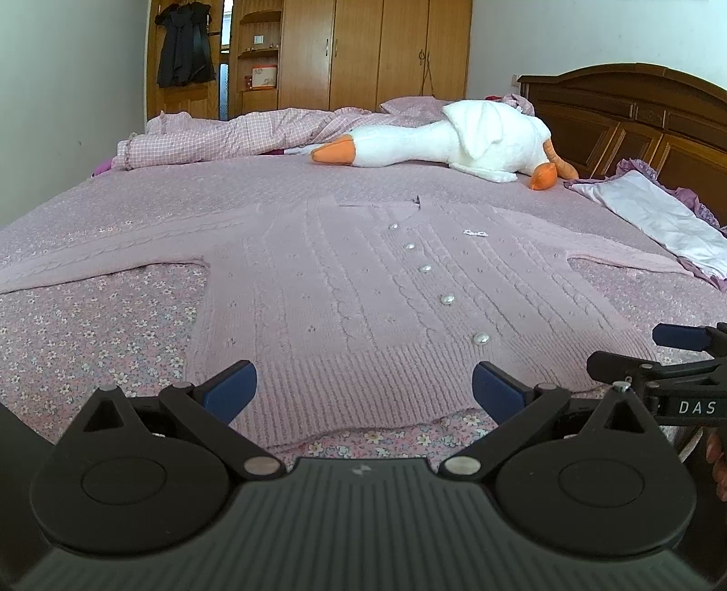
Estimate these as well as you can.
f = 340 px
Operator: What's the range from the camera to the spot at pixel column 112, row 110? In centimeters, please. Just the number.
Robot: 207.0
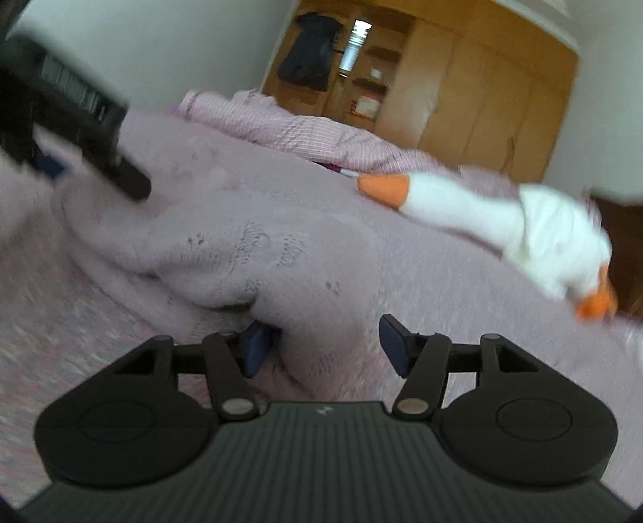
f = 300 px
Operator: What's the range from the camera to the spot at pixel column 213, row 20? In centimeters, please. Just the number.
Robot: 186.3
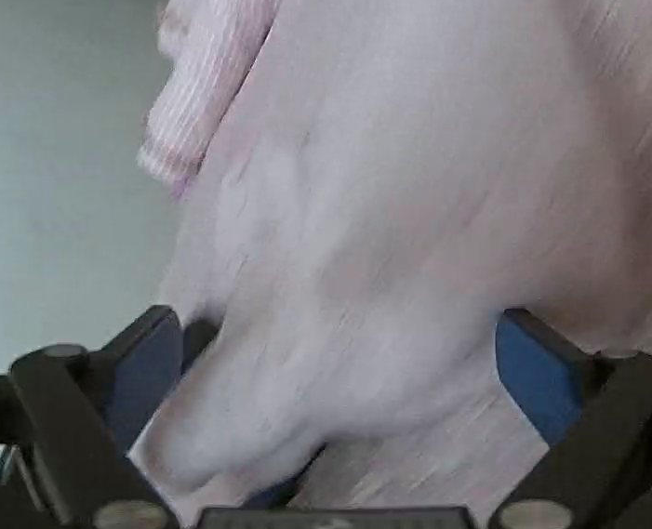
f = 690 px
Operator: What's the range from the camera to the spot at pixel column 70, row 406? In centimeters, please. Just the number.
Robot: 8.1
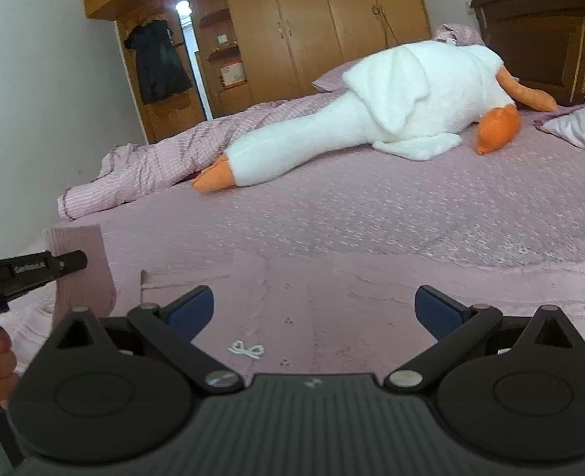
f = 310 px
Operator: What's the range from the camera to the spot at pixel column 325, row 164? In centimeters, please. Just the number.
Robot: 71.8
